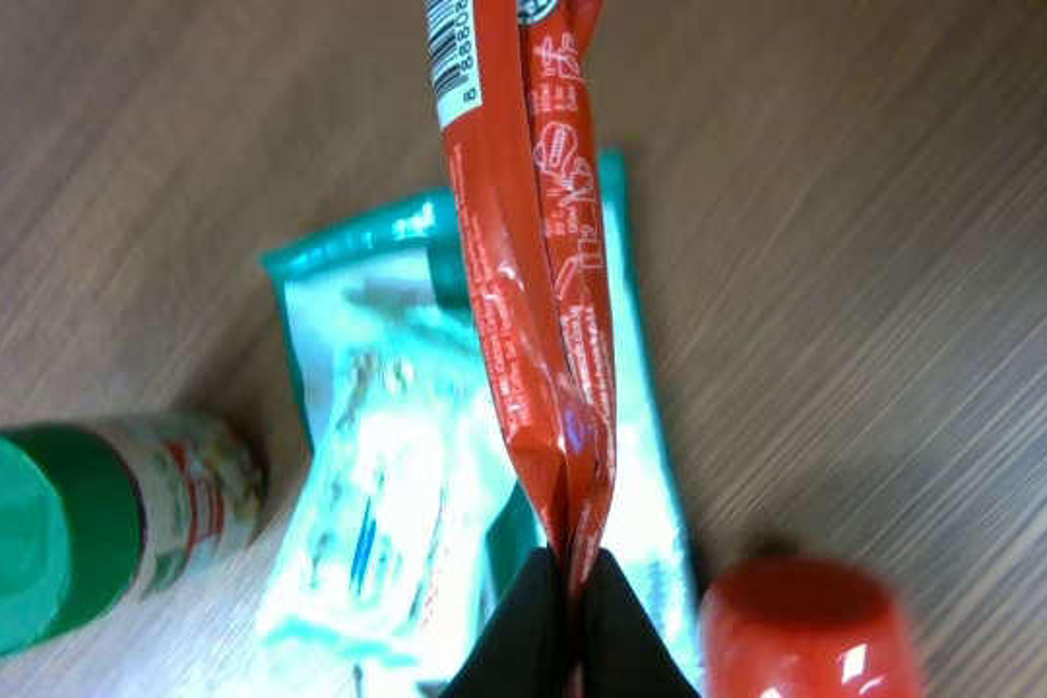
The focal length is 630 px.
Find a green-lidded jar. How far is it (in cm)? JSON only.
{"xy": [105, 503], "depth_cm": 18.3}
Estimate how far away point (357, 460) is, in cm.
20.5
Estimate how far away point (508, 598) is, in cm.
7.5
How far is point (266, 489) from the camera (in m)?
0.251
